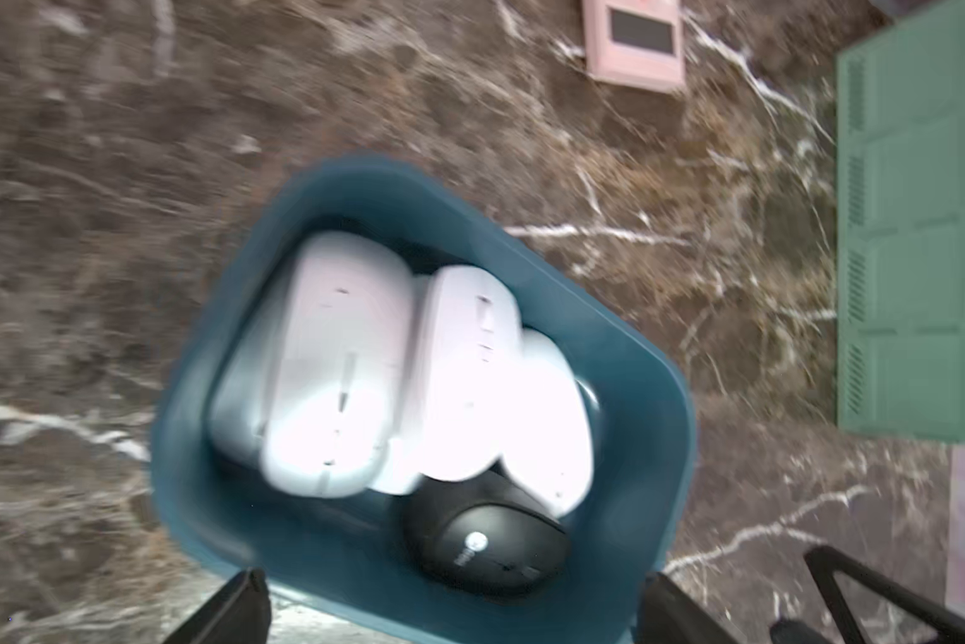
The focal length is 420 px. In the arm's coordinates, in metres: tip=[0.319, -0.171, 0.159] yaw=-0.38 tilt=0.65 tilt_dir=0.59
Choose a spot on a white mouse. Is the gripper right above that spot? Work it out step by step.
White mouse: pixel (339, 363)
Where the gripper would land: (361, 489)
Error right in the image ≈ -0.012 m
Error up in the image ≈ 0.051 m
Image right, in the arm's axes = (cos(yaw), sin(yaw)) = (cos(-0.38), sin(-0.38)) = (0.929, -0.371)
Image up, in the arm's axes = (-sin(yaw), cos(yaw)) = (0.371, 0.929)
Move = error right × image right + error up × image up = -0.012 × (0.929, -0.371) + 0.051 × (0.371, 0.929) = (0.008, 0.052) m
Goal = tip + move = (0.319, -0.171) + (0.008, 0.052) = (0.327, -0.119) m
Length of the move = √(0.008² + 0.052²) = 0.053 m
Lined up (within 0.02 m)? 0.053 ≥ 0.02, so no
